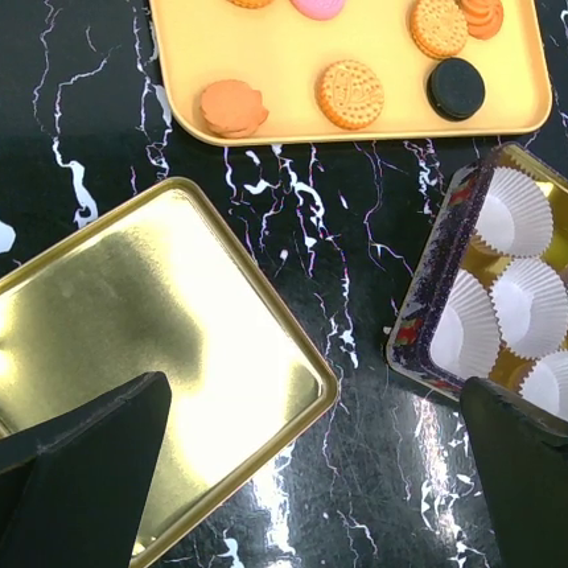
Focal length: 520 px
Sharing only one half of the picture, right or left, which half would mostly show the lid?
a) left b) right
a
Suppose the robot spins its wrist half a turn around the camera's viewing axis. Would the lid then appear right or left of the cookies?
a) left b) right
b
If the robot shifts sideways to the camera's left, does it go away from or toward the tin near (427, 304)?
a) toward b) away from
b
Where would the tin near (427, 304) land, bottom or top, once the image is given a quarter-turn counterclockwise?
a) bottom b) top
b
